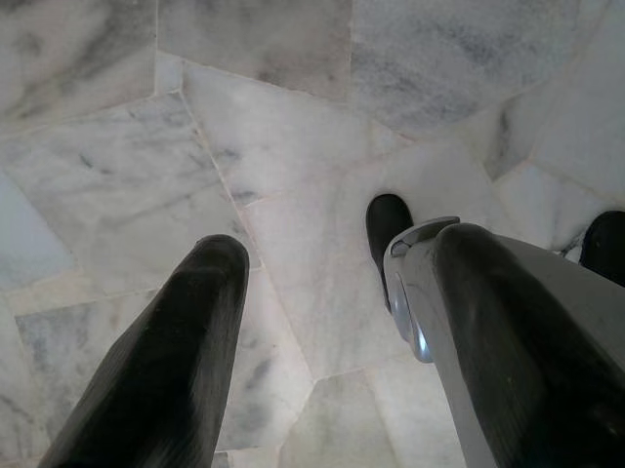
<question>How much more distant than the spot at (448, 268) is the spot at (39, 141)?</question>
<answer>0.588 m</answer>
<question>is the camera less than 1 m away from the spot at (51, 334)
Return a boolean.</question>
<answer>True</answer>
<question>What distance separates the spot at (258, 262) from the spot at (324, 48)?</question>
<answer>0.353 m</answer>
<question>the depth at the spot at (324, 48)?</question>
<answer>0.599 m</answer>
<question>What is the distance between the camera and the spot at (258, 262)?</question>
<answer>0.653 m</answer>
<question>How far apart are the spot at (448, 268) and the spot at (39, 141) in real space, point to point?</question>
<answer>0.800 m</answer>
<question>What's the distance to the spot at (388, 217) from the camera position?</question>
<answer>0.580 m</answer>
